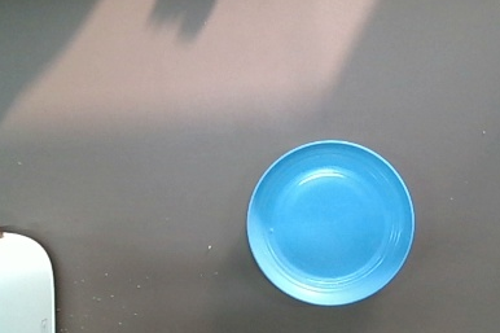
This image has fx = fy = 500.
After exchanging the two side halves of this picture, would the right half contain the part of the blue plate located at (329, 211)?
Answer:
No.
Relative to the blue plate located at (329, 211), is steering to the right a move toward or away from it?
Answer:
Toward.
